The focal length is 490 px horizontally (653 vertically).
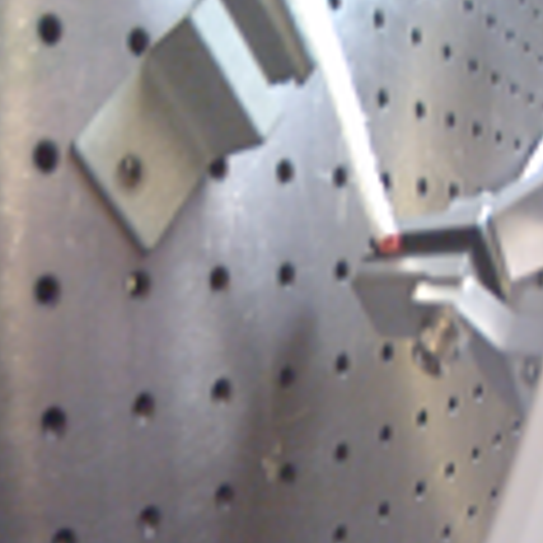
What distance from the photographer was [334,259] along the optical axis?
0.165 m

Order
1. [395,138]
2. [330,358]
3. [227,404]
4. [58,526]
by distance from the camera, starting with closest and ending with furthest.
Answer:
[58,526] → [227,404] → [330,358] → [395,138]

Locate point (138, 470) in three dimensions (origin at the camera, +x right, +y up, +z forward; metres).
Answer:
(-0.035, -0.040, 0.123)

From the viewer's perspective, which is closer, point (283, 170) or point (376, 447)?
point (283, 170)

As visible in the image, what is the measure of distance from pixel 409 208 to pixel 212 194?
0.090m

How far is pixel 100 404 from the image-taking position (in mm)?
117

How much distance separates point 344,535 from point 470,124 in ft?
0.504

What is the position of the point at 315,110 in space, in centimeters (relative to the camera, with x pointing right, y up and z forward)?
(1.5, 4.0, 16.0)

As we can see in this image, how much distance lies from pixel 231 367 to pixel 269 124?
55 mm

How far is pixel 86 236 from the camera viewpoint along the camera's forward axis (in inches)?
4.53

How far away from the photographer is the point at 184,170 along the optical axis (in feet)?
0.420

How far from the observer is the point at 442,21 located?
0.208 metres

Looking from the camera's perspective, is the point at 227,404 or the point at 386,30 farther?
the point at 386,30

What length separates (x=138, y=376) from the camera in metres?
0.124

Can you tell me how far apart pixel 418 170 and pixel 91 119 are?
13.2 cm

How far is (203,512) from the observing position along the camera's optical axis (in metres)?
0.135

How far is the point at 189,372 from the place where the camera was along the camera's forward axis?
0.133 metres

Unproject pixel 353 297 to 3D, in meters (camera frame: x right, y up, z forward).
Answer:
(0.029, -0.007, 0.171)

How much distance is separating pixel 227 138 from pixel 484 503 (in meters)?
0.209

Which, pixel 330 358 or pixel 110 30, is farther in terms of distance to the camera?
pixel 330 358

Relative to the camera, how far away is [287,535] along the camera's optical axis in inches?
6.09

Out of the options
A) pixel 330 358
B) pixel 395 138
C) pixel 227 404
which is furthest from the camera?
pixel 395 138

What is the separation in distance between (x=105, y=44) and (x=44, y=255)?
4.3 centimetres
